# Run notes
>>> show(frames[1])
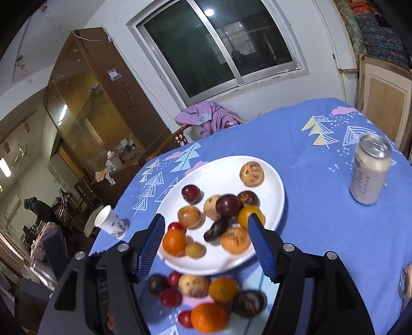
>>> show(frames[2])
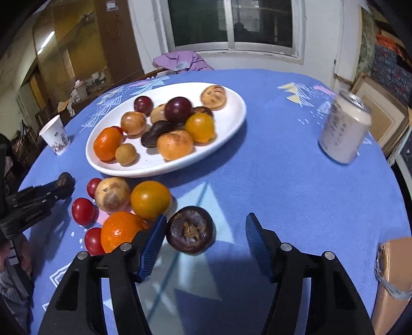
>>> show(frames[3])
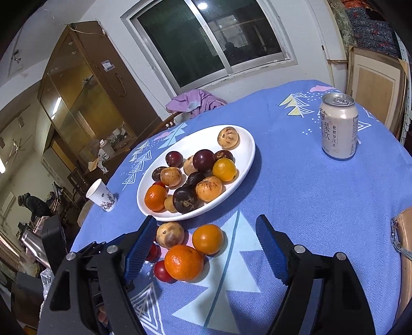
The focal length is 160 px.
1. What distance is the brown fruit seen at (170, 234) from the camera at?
Maybe 20.5 centimeters.
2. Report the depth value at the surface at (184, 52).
It's roughly 112.9 centimeters from the lens.
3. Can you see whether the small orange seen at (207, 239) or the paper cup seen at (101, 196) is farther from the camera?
It would be the paper cup.
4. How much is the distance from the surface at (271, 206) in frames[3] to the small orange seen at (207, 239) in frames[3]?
Best guess: 9.6 centimeters.
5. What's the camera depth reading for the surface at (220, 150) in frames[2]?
The camera is 20.2 centimeters from the surface at (220, 150) in frames[2].
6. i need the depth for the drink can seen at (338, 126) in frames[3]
Somewhere near 15.0 centimeters.
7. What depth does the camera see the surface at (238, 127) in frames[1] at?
Roughly 51.1 centimeters from the viewpoint.
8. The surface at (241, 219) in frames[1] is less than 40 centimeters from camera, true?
Yes.
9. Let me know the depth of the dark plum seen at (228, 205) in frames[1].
22.9 centimeters from the camera.
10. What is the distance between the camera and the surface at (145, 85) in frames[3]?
Depth: 127.1 centimeters.
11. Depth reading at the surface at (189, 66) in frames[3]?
It's 123.8 centimeters away.
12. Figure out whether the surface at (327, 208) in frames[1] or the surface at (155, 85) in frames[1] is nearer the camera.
It's the surface at (327, 208) in frames[1].
